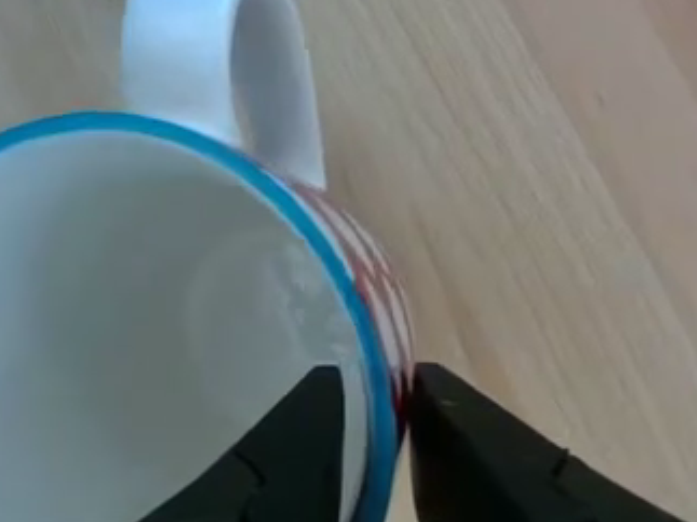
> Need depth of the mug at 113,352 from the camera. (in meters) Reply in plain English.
The distance between the lens and the mug at 113,352 is 0.14 meters.
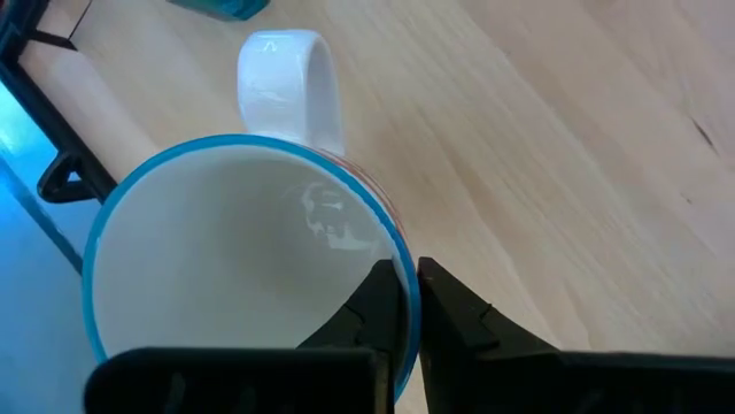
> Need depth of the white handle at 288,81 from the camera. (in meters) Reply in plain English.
The distance between the lens and the white handle at 288,81 is 0.10 meters.
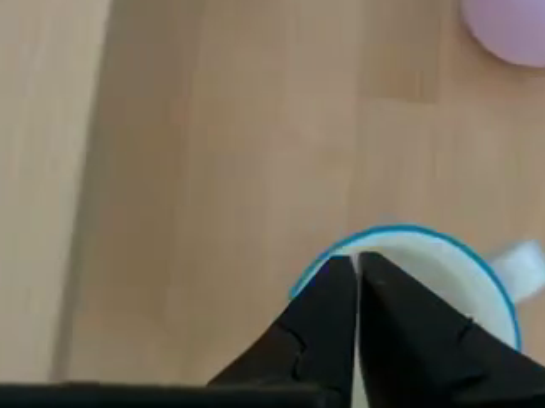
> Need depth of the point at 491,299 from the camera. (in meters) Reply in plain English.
The distance between the lens and the point at 491,299 is 0.20 meters.
